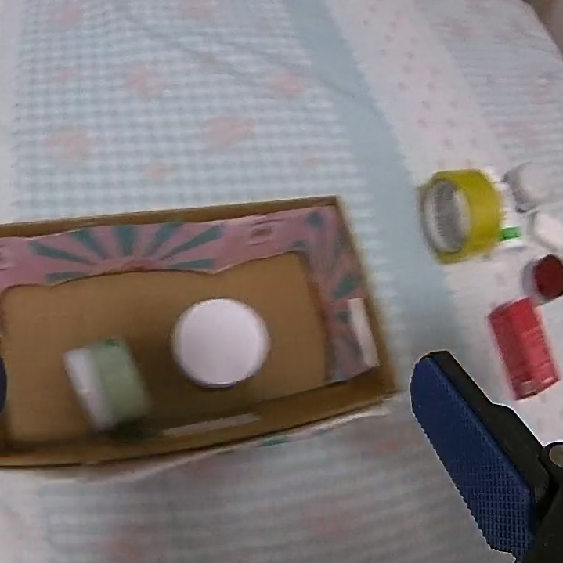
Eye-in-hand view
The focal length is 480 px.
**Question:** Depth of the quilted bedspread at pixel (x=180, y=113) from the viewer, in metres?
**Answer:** Approximately 0.517 metres

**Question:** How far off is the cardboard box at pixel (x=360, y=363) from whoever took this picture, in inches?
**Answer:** Approximately 14.2 inches

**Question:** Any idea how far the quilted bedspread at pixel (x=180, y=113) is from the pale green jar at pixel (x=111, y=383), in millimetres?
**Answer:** Approximately 308 millimetres

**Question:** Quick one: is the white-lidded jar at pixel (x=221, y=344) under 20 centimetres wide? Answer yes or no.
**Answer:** Yes

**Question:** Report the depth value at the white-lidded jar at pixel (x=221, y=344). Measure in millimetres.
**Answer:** Approximately 358 millimetres

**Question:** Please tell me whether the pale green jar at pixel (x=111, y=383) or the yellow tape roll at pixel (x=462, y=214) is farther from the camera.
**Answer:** The yellow tape roll

